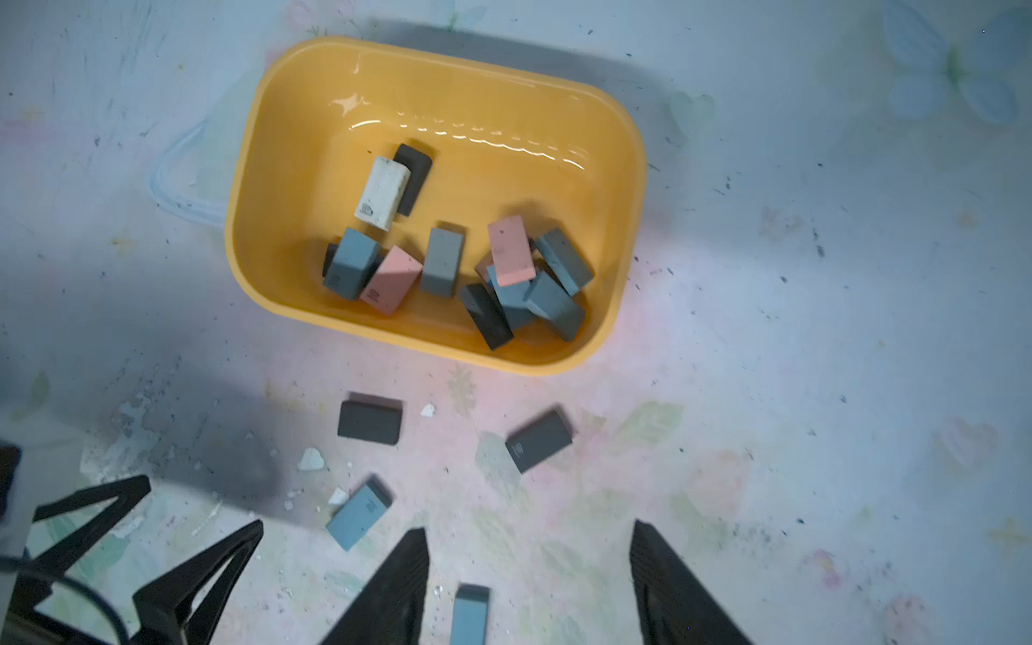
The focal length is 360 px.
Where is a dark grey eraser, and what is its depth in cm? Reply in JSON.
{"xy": [546, 435], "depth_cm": 26.7}
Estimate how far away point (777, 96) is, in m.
0.274
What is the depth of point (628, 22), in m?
0.282
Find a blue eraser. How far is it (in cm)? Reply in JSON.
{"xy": [510, 294], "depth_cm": 25.2}
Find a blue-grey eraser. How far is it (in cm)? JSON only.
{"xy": [564, 260], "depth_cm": 25.6}
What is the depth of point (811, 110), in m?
0.272
